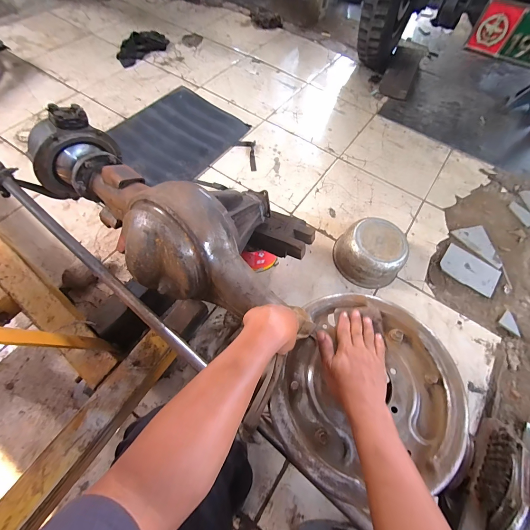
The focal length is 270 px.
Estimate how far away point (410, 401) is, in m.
0.40
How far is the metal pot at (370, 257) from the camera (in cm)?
90.0
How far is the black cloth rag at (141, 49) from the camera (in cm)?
145.0
